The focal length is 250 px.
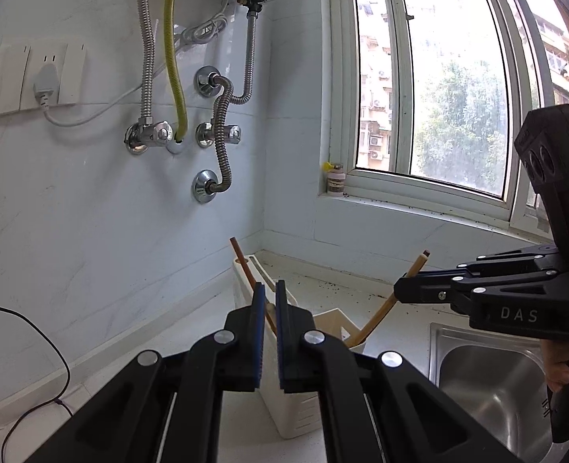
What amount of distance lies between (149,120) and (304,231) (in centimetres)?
44.8

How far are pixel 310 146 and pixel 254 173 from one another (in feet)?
0.497

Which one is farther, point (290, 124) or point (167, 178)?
point (290, 124)

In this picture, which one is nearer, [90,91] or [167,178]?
[90,91]

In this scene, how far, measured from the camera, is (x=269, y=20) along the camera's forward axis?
0.470 metres

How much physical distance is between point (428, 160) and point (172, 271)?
25.46 inches

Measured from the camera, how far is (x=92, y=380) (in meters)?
0.243

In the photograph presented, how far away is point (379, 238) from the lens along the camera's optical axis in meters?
0.536

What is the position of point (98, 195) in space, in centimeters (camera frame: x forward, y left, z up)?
(26.1, 25.3, 4.9)

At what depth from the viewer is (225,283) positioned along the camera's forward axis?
554mm

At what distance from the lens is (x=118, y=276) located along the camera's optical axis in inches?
12.26

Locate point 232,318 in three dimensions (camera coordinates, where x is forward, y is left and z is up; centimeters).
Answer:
(9.5, 2.1, -3.6)

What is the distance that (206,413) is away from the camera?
0.047m

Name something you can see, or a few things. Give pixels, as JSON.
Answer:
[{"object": "steel sink", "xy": [488, 383]}]

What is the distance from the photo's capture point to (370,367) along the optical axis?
7.1cm

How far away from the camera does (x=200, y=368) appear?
0.063 m

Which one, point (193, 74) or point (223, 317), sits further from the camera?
point (223, 317)

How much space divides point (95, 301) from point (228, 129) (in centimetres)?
34.5
